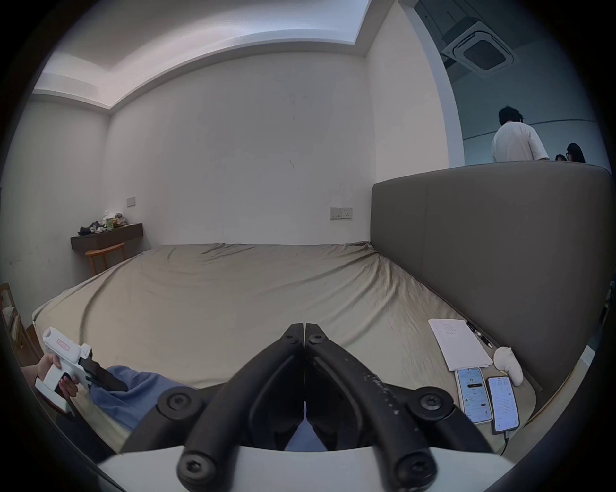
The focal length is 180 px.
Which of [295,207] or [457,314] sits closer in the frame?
[457,314]

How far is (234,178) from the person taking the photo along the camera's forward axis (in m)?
1.328

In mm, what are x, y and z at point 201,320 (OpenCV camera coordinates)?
(-340, 235, 487)

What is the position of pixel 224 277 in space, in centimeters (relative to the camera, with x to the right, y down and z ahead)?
(-40.4, 15.1, 81.2)

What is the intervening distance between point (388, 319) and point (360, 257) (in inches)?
25.01

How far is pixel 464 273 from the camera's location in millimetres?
451

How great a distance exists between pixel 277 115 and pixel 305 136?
1.002 ft

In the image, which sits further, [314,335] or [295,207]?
[295,207]

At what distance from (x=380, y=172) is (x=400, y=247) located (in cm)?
67.0

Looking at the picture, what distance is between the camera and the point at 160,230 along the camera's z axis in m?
1.405

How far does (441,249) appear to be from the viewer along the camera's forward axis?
572 mm

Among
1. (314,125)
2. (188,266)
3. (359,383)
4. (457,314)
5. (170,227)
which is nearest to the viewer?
(359,383)

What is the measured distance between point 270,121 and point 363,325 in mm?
1516

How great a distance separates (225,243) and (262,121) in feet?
3.525

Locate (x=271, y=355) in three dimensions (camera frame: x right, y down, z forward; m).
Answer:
(-0.016, 0.048, 0.070)

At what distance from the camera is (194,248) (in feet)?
4.339

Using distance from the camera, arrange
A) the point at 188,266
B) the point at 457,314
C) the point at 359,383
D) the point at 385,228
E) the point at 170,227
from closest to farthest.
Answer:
1. the point at 359,383
2. the point at 457,314
3. the point at 188,266
4. the point at 385,228
5. the point at 170,227

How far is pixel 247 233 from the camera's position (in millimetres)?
1440

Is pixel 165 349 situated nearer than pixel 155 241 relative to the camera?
Yes

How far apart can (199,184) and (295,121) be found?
960 mm

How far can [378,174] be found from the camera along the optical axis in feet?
4.254

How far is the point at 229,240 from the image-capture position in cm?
144.9

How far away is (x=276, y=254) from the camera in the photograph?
1.188m
